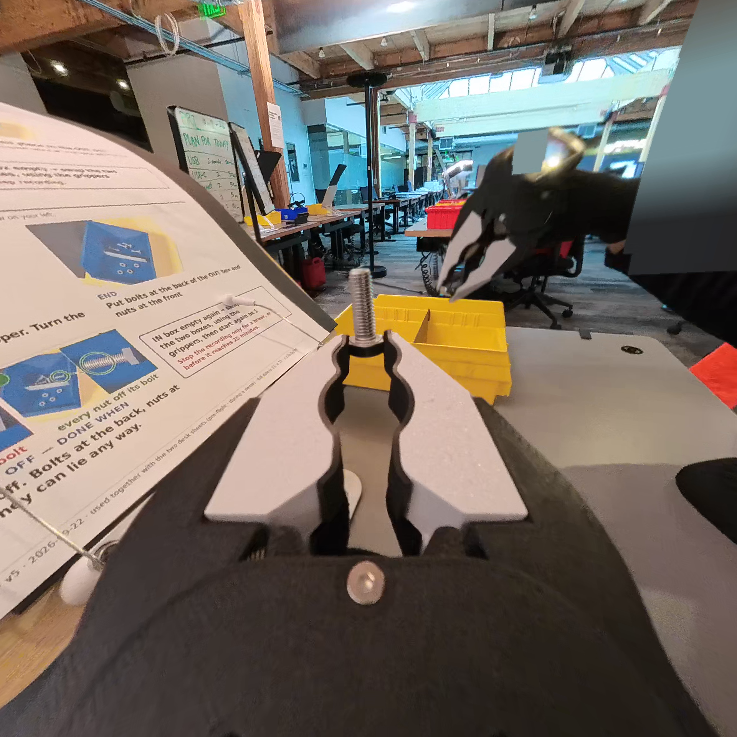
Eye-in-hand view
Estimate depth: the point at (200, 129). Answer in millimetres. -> 990
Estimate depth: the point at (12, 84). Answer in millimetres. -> 4834
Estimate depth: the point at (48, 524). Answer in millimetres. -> 129
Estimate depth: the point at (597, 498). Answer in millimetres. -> 335
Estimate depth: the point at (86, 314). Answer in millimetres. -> 186
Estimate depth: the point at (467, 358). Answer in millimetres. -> 440
